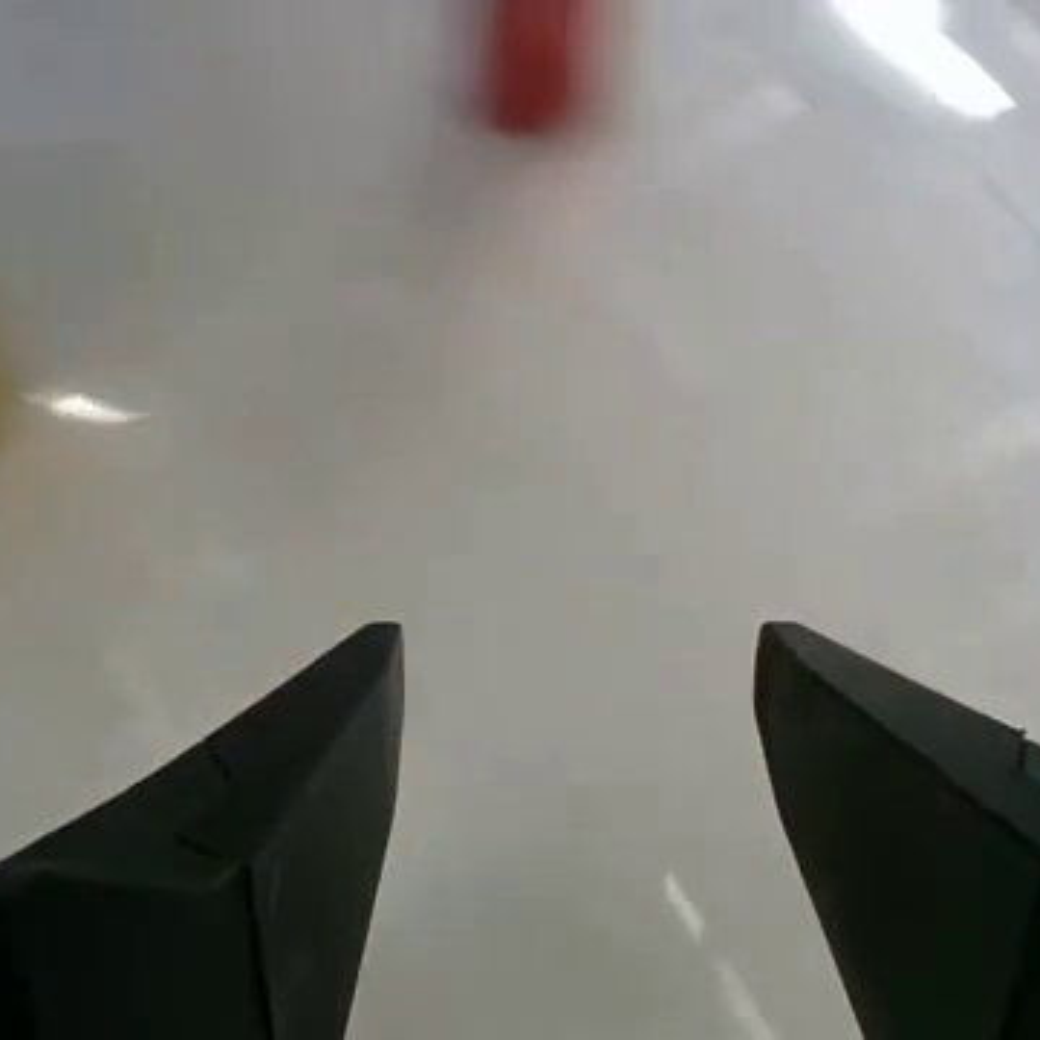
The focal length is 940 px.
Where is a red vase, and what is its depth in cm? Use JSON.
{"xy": [533, 65], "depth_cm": 32.1}
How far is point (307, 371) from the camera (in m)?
0.311
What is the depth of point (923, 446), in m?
0.301
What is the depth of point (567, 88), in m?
0.328
